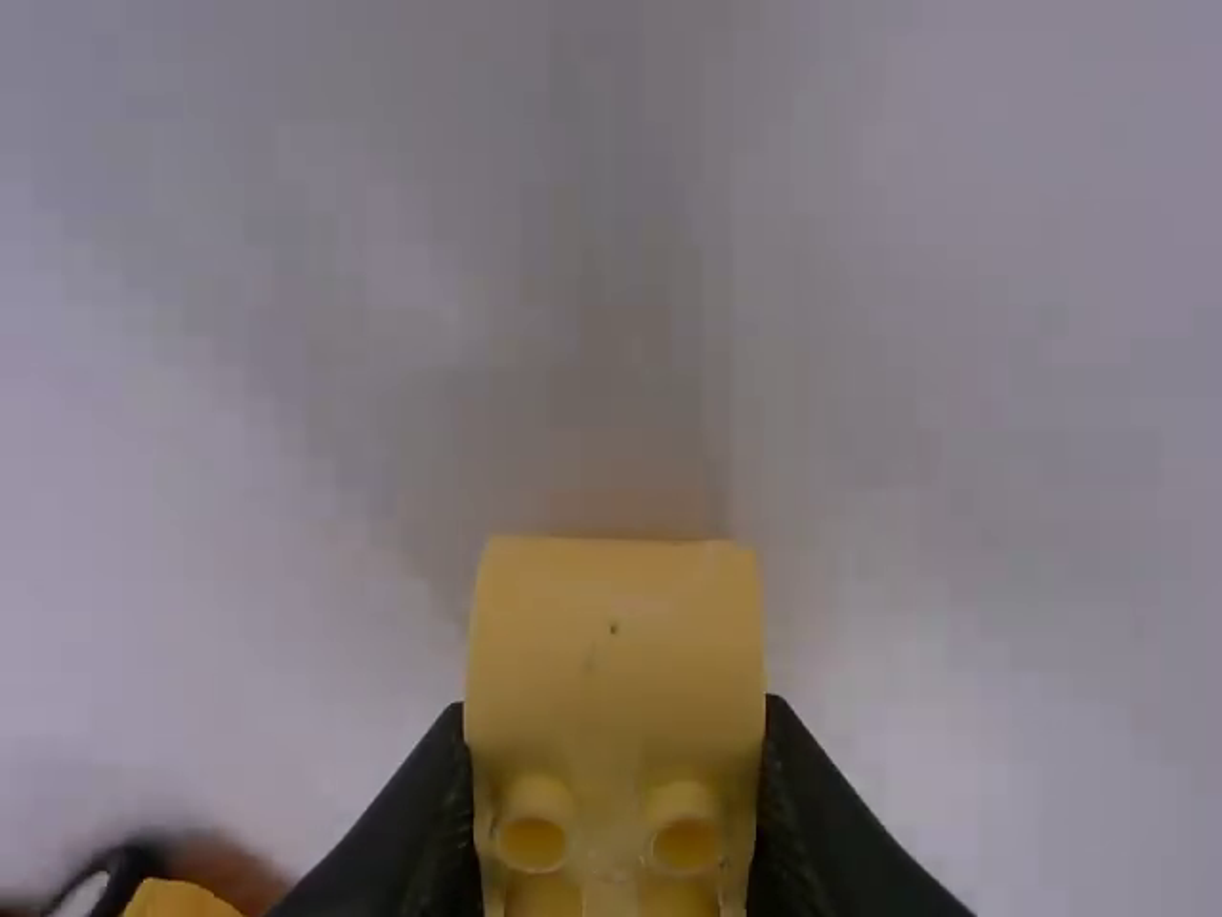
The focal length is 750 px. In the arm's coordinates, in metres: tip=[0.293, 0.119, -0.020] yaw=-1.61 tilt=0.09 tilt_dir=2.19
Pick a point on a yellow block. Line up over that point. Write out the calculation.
Yellow block: pixel (615, 660)
Spot straight below the gripper: (618, 742)
Offset right in the picture: about 0.000 m
Offset up in the picture: about 0.020 m
Picture right, in the arm's axes = (cos(yaw), sin(yaw)) = (cos(-1.61), sin(-1.61)) = (-0.039, -0.999)
Picture up, in the arm's axes = (-sin(yaw), cos(yaw)) = (0.999, -0.039)
Move = offset right * picture right + offset up * picture up = 0.000 * (-0.039, -0.999) + 0.020 * (0.999, -0.039) = (0.020, -0.001) m
Target = tip + move = (0.293, 0.119) + (0.020, -0.001) = (0.313, 0.118) m
Length of the move = sqrt(0.020^2 + (-0.001)^2) = 0.02002 m
Lined up before the move (within 0.02 m)? 0.02002 >= 0.02, so no
